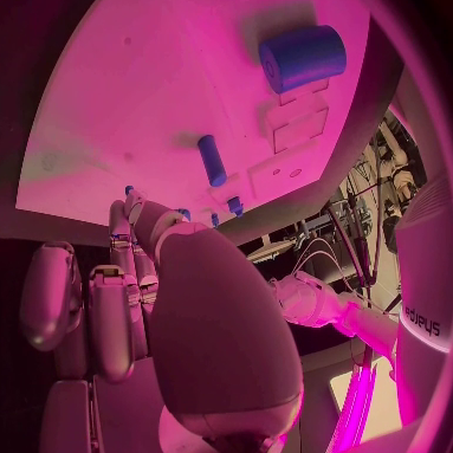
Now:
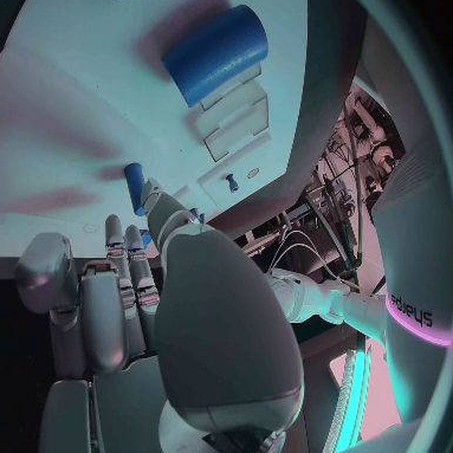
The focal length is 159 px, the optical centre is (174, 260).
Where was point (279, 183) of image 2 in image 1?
[311, 189]
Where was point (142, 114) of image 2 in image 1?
[230, 91]
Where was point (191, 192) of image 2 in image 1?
[239, 179]
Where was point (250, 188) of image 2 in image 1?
[287, 187]
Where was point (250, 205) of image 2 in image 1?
[281, 205]
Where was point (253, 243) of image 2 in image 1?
[269, 246]
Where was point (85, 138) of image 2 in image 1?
[174, 96]
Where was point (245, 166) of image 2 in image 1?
[291, 165]
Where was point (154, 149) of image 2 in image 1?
[227, 128]
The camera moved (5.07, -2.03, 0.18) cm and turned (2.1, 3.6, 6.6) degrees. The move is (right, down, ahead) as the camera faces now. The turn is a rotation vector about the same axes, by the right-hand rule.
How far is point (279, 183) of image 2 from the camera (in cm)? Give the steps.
In image 1: (311, 189)
Lens distortion: too large to triangulate
Depth ≈ 32.7 cm
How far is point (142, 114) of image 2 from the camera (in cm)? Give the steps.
In image 1: (230, 91)
Lens distortion: too large to triangulate
Depth ≈ 10.1 cm
